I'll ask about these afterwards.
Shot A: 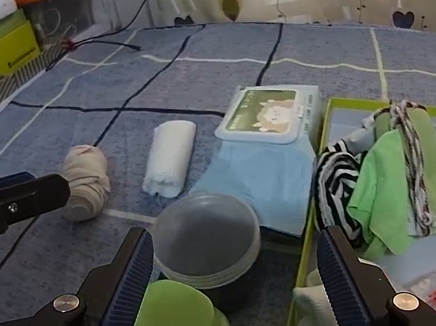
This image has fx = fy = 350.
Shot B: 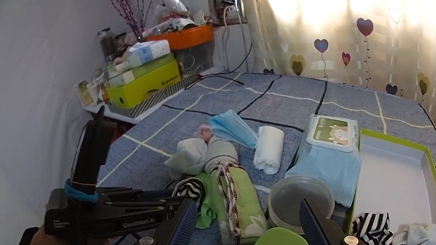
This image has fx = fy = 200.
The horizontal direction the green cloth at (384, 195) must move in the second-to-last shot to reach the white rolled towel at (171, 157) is left.
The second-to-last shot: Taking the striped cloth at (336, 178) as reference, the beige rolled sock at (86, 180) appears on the left side in the photo.
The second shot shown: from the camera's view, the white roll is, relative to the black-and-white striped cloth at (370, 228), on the left.
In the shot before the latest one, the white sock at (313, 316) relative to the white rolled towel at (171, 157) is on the right.
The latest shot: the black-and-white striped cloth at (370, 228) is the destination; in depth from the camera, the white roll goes closer
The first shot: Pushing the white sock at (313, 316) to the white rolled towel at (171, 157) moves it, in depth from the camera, farther
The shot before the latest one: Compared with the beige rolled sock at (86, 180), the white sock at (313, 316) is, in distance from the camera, closer.
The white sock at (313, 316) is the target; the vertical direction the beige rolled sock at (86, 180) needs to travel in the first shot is down.
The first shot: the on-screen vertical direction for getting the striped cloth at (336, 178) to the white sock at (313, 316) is down
